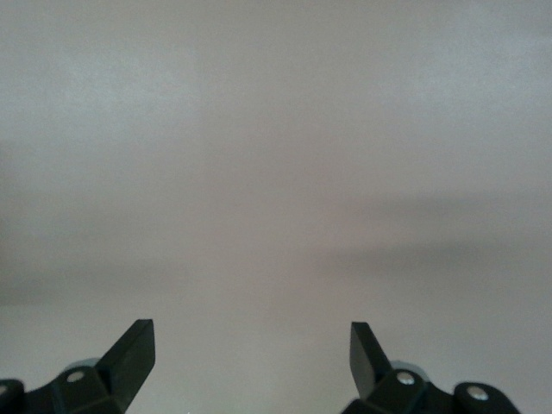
(1) What is the true 3D distance from the spot at pixel [274, 316] to the spot at pixel [5, 302]? Answer in centimetres. Return JSON.
Solution: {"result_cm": 42.6}
(2) How far from the camera would you say the spot at pixel [497, 360] is? Answer in centimetres. Return JSON.
Solution: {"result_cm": 53.7}
(3) I want to know how far the spot at pixel [83, 55] is from the camera. Answer in centimetres. Return JSON.
Solution: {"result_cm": 44.4}
(4) Does the gap between the lens and the spot at pixel [274, 316] exceed 100 cm? Return JSON.
Solution: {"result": false}
(5) Which lies at the greater depth: the spot at pixel [47, 90] or the spot at pixel [5, 302]? Return JSON.
Solution: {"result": "spot at pixel [5, 302]"}
(6) Estimate depth: the spot at pixel [80, 327]. Answer in centimetres. Return JSON.
Solution: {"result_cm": 53.2}
